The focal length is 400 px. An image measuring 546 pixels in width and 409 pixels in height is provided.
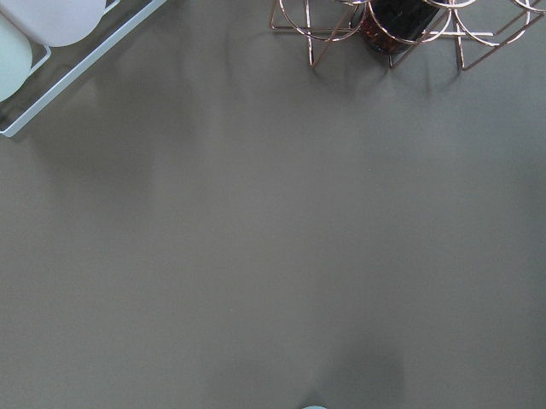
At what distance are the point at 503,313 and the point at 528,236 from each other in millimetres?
91

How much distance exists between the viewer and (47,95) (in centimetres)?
36.8

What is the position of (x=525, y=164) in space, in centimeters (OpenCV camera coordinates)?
(28.6, -4.8, 44.8)

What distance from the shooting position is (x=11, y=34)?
0.274 m

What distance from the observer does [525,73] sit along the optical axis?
45.9 centimetres

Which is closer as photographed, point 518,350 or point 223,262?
point 223,262

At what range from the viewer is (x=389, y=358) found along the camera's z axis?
0.404 metres

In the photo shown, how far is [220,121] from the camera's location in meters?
0.400

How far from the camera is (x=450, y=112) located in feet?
1.441

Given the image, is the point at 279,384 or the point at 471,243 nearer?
the point at 279,384

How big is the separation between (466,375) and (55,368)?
15.91 inches

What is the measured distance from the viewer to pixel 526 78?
459 millimetres

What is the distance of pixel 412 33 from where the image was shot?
0.383 meters

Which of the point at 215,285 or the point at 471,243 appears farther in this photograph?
the point at 471,243

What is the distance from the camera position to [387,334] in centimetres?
40.6

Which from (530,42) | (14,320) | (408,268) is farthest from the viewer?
(530,42)

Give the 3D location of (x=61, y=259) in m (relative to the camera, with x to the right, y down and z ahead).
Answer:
(-0.195, 0.049, 0.366)

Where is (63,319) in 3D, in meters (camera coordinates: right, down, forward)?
(-0.191, 0.103, 0.361)

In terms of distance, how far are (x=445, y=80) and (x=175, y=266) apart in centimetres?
35.3

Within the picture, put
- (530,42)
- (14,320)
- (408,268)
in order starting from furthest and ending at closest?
1. (530,42)
2. (408,268)
3. (14,320)

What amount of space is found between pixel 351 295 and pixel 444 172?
6.66 inches

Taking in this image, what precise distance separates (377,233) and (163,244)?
0.217m

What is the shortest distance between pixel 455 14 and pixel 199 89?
0.263m
